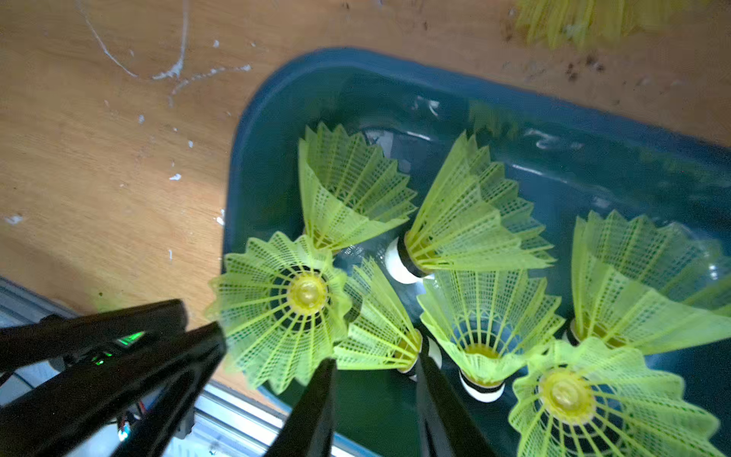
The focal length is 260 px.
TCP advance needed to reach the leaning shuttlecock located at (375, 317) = 4.5 cm.
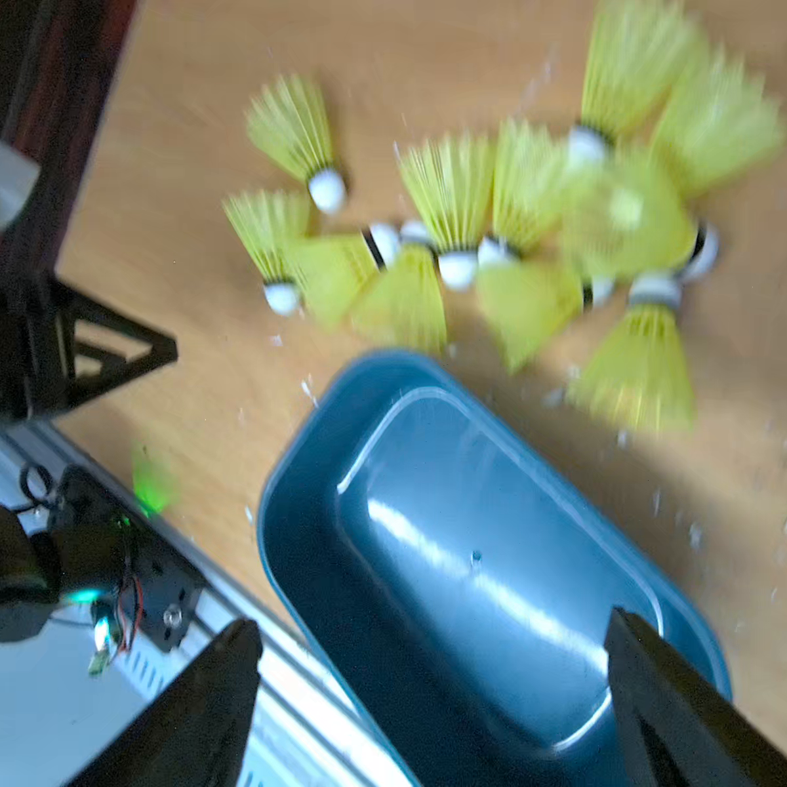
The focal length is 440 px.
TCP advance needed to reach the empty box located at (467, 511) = 16.2 cm.
